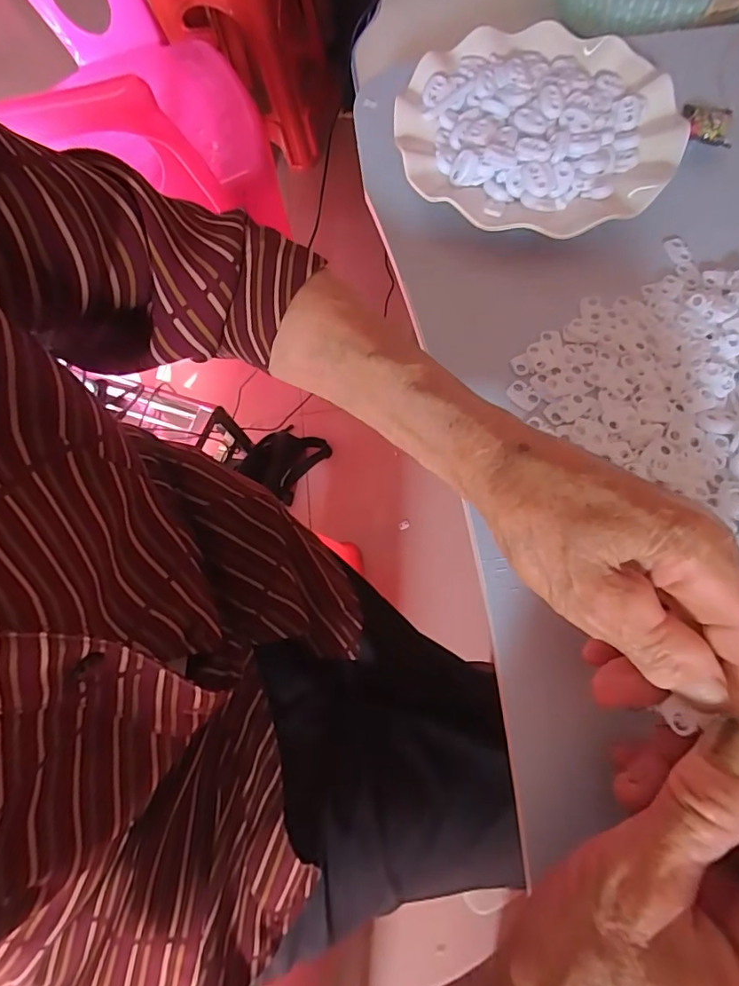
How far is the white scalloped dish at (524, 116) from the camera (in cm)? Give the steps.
Edges: (394, 129), (689, 129)
Physical size ≈ 19.1 cm
Size in the image = 689 − 394 = 295 px
Focal length ≈ 510 px
Depth = focal length × physical size / size in the image = 510 × 19.1 / 295 = 33.0 cm
